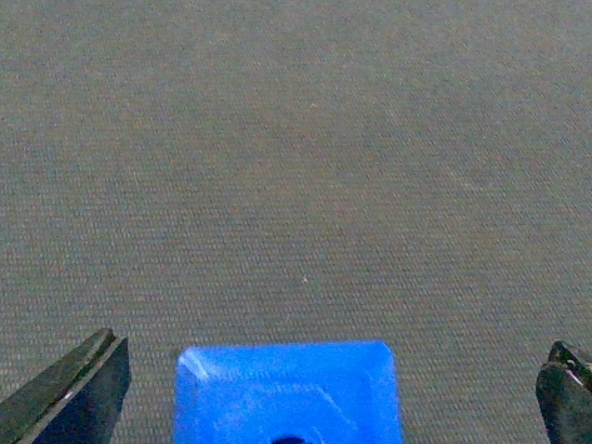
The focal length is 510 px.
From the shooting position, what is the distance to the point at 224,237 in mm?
190

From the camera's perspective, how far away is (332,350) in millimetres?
107

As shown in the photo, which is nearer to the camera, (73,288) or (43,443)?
(43,443)

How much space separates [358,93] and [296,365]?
15.2 centimetres

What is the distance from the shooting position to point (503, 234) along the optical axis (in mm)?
195

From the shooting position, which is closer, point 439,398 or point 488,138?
point 439,398

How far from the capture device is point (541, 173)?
0.209m

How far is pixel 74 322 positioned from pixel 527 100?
0.686 feet

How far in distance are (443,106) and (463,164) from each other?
0.102 ft

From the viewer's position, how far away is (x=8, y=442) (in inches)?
2.66

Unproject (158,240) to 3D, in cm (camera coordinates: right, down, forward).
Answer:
(-5.2, 0.7, 18.9)

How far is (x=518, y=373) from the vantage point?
6.71 inches

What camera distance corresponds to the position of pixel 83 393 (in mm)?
81

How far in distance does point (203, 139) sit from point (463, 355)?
5.16 inches

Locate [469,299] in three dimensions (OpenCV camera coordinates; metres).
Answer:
(0.062, 0.028, 0.182)

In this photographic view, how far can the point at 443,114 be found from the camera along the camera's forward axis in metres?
0.222

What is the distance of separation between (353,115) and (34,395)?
173 millimetres

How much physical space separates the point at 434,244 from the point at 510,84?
0.311 ft

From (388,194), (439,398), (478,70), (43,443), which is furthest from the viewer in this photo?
(478,70)

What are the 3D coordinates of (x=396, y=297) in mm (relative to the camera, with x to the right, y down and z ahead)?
(36, 27, 181)

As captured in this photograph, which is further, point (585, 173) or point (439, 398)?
point (585, 173)

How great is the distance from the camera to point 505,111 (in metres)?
0.224

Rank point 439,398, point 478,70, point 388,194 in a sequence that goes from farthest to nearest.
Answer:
1. point 478,70
2. point 388,194
3. point 439,398
